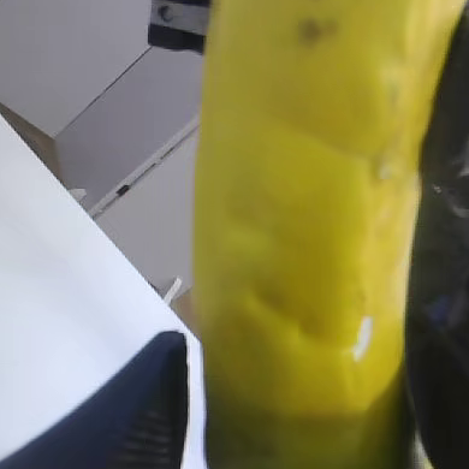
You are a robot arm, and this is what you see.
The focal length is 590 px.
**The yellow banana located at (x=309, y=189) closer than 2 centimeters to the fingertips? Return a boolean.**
False

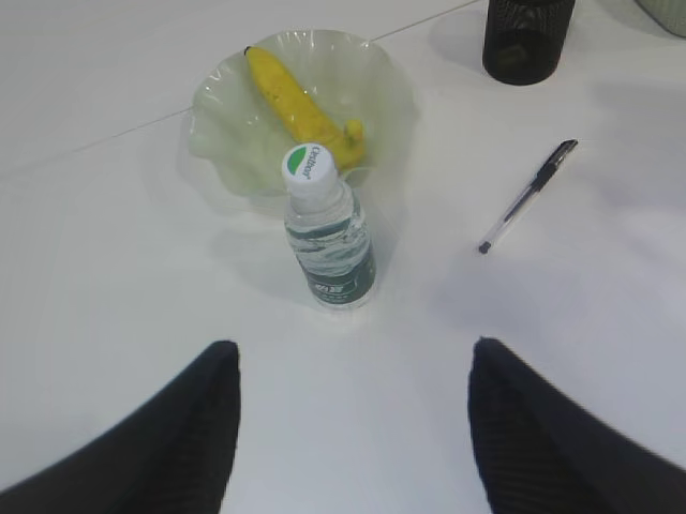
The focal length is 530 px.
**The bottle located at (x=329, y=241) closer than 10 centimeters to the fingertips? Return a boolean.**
False

